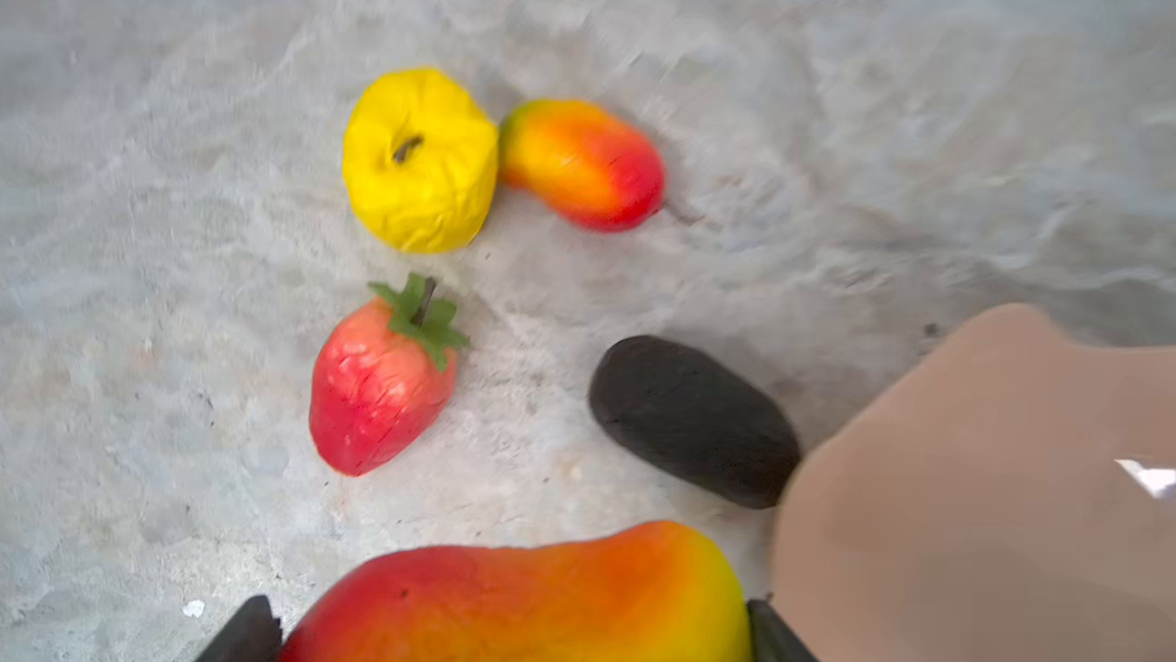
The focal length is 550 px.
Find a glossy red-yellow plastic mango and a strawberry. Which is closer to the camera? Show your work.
Glossy red-yellow plastic mango: at (569, 656), depth ≈ 7.0 cm
Strawberry: at (385, 372), depth ≈ 21.5 cm
Comparison: 7.0 < 21.5
Answer: glossy red-yellow plastic mango
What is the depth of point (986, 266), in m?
0.265
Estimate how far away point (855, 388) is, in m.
0.254
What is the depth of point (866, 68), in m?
0.286
